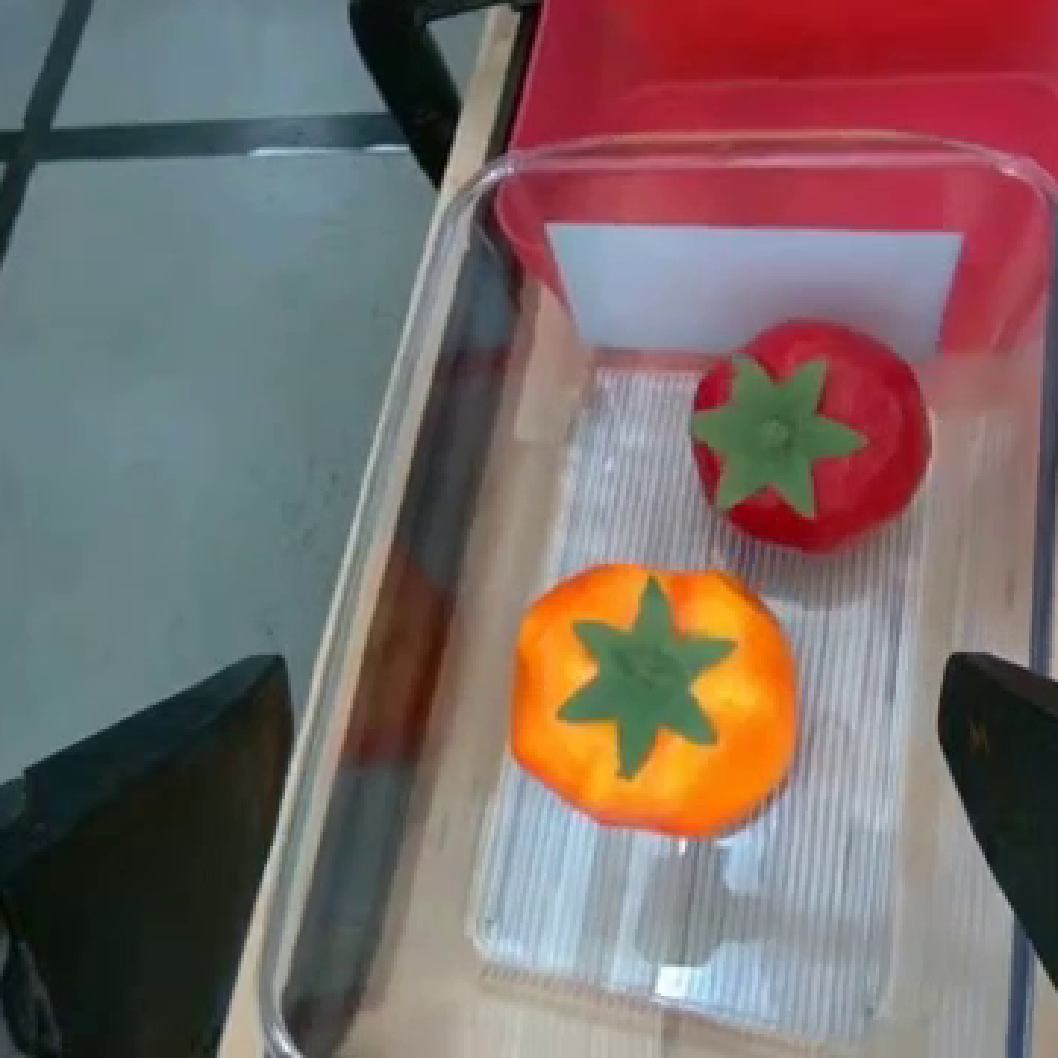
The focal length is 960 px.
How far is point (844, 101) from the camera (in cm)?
34.7
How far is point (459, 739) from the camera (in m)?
0.319
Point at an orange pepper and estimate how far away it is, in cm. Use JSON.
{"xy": [653, 665], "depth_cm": 24.5}
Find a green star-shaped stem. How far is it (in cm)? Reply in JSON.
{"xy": [765, 430], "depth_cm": 25.6}
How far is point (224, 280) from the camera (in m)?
1.518
